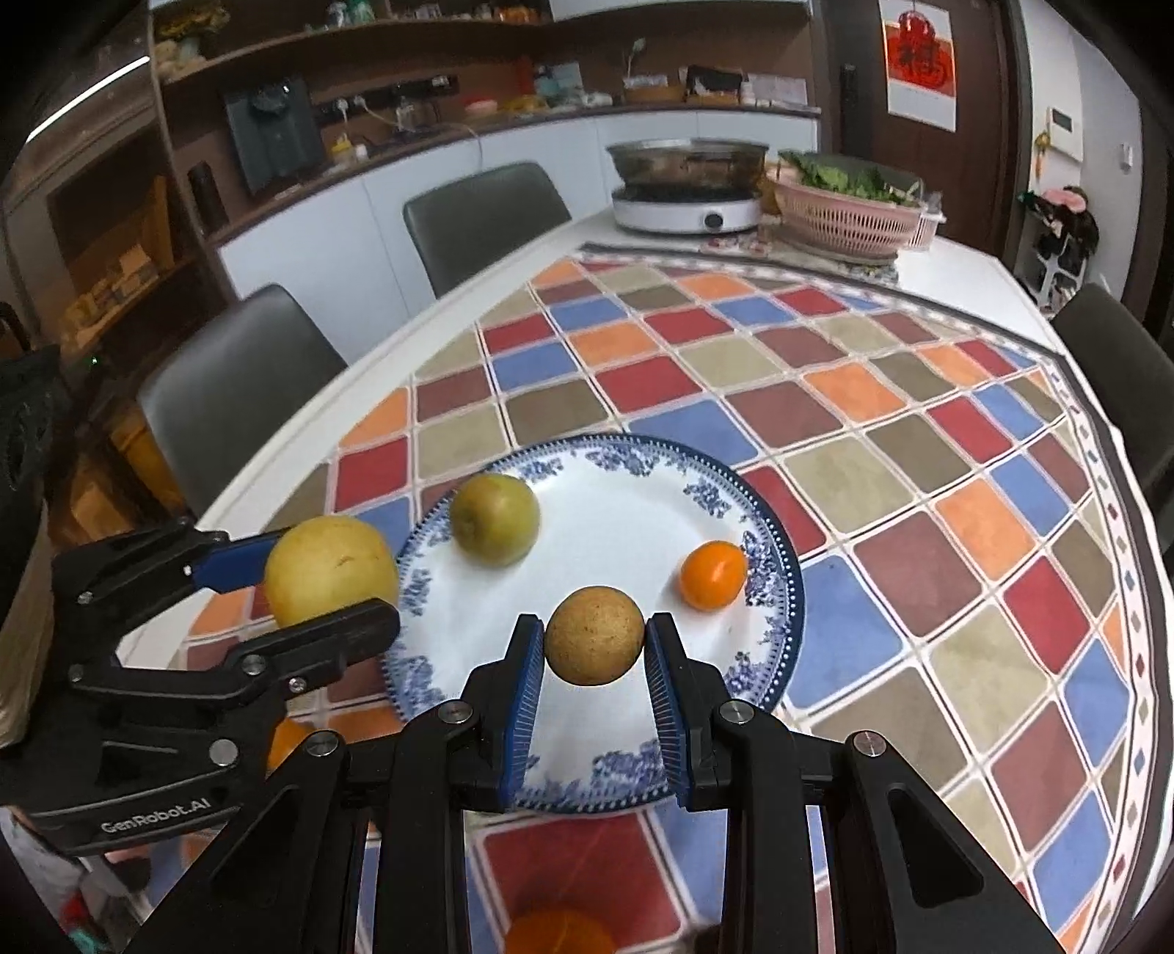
Prompt: Which of the yellow pear @ 331,569 or the green pear @ 494,529 could a straight wire from the camera reach only using the longer length?
Response: the green pear

Prompt: Of the green pear @ 494,529 and the yellow pear @ 331,569, is the green pear @ 494,529 the one that isn't nearer the camera?
Response: yes

Prompt: Nudge the orange fruit @ 712,574 a little leftward in the picture: are the green pear @ 494,529 and the orange fruit @ 712,574 then closer together or further apart?
Response: closer together

Prompt: If a crop mistakenly cut the yellow pear @ 331,569 out of the photo, which half was removed, left or right?
Response: left

Prompt: If the arm must approach the yellow pear @ 331,569 from the side without crossing over the orange fruit @ 712,574 in the image, should it come from the left or right?
Response: left

